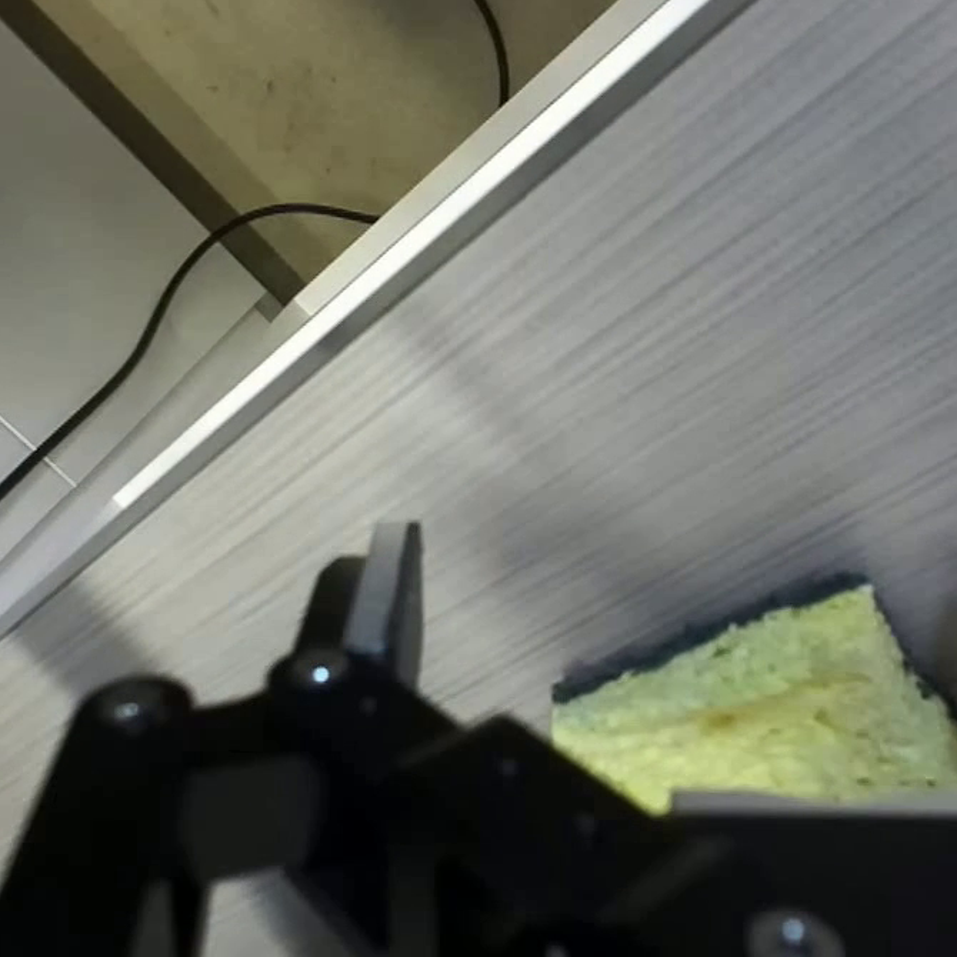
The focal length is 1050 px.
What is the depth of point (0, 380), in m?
0.83
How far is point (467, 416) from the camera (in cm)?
17.3
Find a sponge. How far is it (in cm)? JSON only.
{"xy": [779, 704], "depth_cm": 17.0}
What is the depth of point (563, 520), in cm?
18.0
